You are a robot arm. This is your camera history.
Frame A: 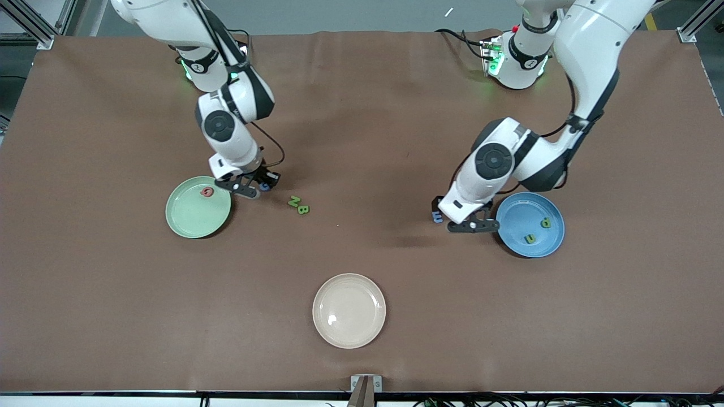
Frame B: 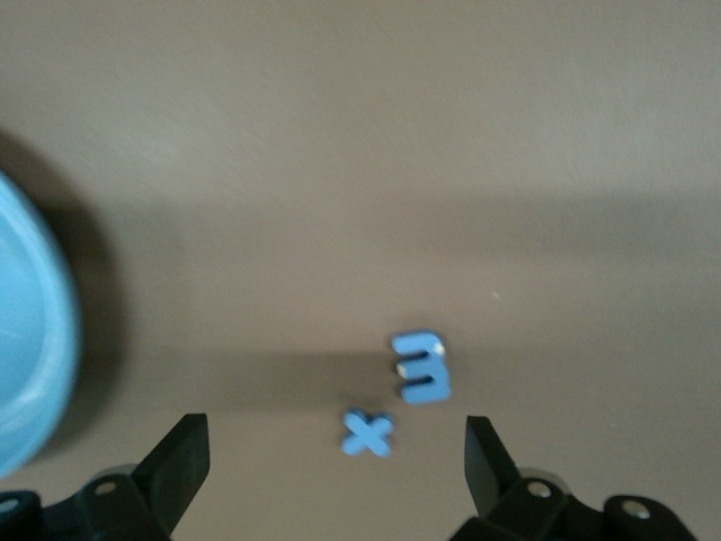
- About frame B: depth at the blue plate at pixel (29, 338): 22.4 cm
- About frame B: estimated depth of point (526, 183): 20.6 cm
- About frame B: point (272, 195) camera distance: 21.2 cm
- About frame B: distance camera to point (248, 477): 24.5 cm
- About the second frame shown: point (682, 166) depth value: 20.1 cm
